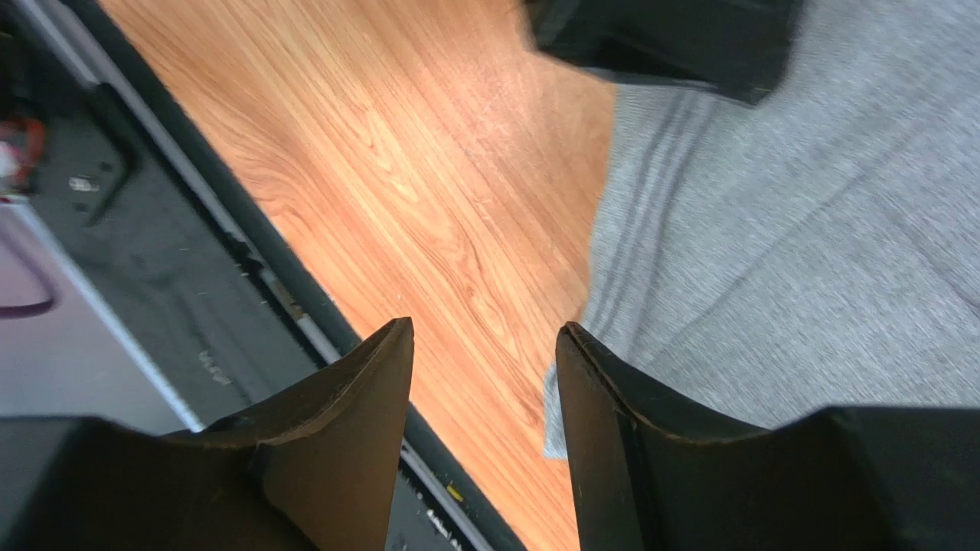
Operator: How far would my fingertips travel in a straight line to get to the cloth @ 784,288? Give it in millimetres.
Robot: The gap from the gripper tips to the cloth @ 784,288 is around 136 millimeters.
